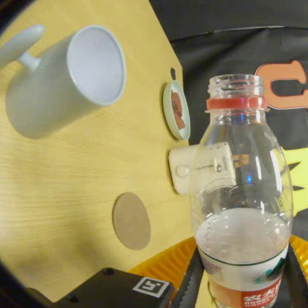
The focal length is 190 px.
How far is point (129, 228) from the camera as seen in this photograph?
313 millimetres

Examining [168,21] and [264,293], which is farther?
[168,21]

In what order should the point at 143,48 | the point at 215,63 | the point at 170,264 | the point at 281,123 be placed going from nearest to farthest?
the point at 170,264, the point at 143,48, the point at 281,123, the point at 215,63

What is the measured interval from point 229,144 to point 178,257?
0.285ft

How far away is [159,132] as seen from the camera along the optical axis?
53.0 centimetres

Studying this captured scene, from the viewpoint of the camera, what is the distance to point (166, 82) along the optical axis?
66.2cm

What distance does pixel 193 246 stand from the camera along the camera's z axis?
4.77 inches

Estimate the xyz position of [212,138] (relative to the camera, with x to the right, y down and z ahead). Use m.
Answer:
(0.029, -0.009, 0.093)

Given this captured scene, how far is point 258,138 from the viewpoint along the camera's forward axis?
8.2cm

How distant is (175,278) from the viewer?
0.09 m

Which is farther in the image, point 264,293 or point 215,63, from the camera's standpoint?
point 215,63

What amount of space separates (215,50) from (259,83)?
1.03 meters

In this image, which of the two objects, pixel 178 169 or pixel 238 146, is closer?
pixel 238 146

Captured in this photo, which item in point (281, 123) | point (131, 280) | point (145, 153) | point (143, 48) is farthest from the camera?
point (281, 123)

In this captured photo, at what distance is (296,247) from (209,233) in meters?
0.06

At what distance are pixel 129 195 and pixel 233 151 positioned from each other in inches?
11.37

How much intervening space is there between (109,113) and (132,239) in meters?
0.25

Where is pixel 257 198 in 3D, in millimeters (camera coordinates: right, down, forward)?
(46, 24, 79)

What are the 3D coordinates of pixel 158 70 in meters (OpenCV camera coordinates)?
(-0.011, -0.316, 0.613)

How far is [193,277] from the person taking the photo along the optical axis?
3.55 inches

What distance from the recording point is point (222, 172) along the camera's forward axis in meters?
0.09

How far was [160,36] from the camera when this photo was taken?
66.4 cm

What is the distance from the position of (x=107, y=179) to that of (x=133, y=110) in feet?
0.66
